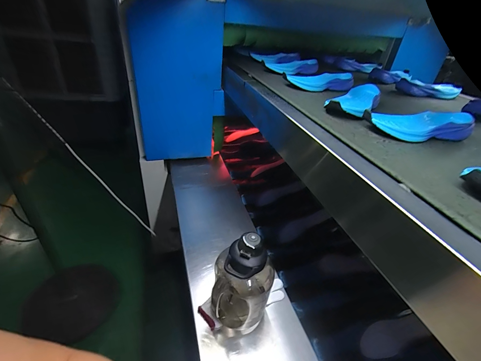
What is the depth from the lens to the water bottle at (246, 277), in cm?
52.3
